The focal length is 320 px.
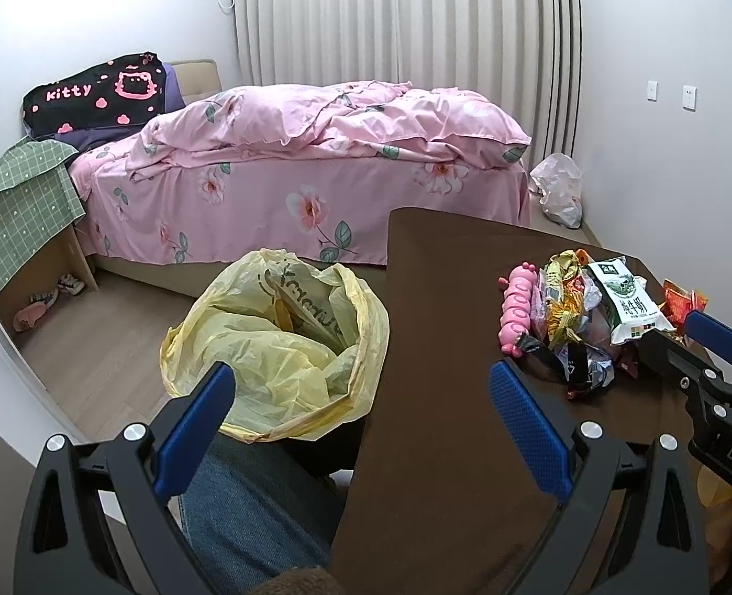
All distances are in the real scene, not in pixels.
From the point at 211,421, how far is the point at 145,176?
1073 millimetres

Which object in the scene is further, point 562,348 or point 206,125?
point 206,125

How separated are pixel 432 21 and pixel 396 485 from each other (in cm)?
250.2

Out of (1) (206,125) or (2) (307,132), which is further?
(1) (206,125)

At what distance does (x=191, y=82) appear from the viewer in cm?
166.0

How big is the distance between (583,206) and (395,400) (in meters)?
2.05

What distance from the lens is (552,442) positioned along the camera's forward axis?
0.223 ft

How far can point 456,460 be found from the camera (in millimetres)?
208

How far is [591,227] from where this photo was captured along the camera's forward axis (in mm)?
1518

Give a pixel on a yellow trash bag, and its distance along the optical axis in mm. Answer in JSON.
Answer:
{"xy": [280, 342], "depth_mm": 278}

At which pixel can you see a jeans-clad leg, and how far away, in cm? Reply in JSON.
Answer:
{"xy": [254, 515], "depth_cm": 20.2}

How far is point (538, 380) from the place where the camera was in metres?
0.27

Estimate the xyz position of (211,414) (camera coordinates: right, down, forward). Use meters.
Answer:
(-0.050, 0.039, 0.092)

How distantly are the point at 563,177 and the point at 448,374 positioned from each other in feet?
5.90

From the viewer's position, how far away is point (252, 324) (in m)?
0.35

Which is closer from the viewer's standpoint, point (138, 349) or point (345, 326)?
point (345, 326)

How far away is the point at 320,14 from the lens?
1713mm

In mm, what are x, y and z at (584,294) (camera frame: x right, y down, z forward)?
(226, 0, 278)

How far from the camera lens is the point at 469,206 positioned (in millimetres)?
618

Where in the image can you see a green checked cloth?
[13,206]
